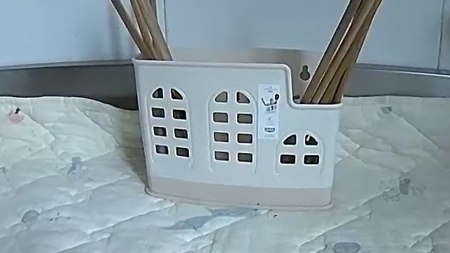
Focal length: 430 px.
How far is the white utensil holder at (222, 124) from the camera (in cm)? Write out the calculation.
Real size ≈ 18.7 cm
Edge pixels: (141, 128), (338, 128)
Size in the image = 338 − 141 = 197 px
Depth = focal length × real size / size in the image = 430 × 18.7 / 197 = 40.8 cm
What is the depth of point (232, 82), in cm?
37.0
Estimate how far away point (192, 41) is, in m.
0.504
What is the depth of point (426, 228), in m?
0.378
